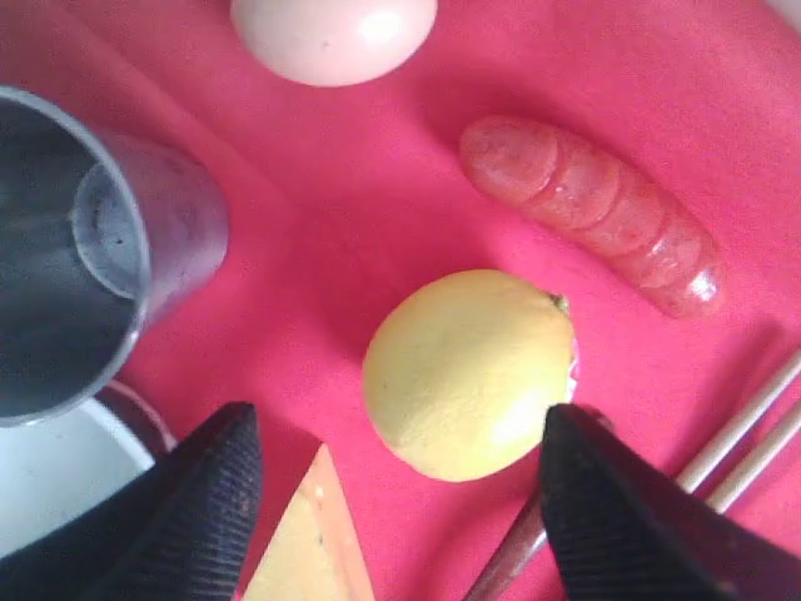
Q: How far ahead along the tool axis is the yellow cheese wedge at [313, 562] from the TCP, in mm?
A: Close to 53 millimeters.
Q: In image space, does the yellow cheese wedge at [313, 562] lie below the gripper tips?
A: Yes.
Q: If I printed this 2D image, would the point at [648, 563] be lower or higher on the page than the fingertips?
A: The point at [648, 563] is lower in the 2D image.
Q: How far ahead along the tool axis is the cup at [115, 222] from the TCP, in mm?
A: Close to 110 millimeters.
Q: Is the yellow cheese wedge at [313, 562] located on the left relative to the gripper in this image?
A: yes
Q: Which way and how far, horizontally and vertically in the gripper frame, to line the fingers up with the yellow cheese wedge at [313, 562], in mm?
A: Go 28 millimeters to the left and 81 millimeters down.
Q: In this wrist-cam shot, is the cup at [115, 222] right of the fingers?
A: no
